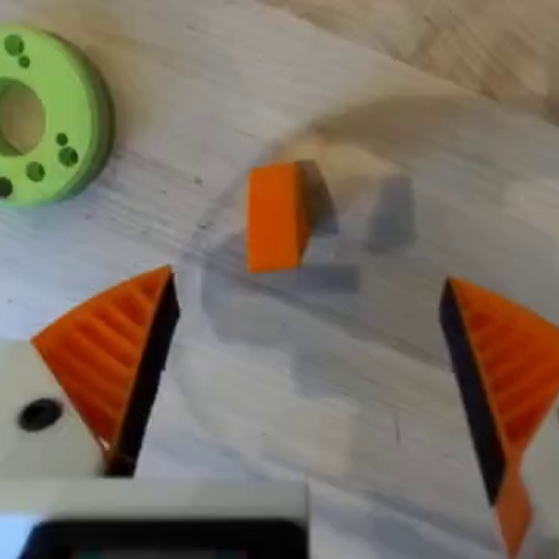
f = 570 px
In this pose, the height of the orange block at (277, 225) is 87 mm.
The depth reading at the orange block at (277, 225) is 226 mm.
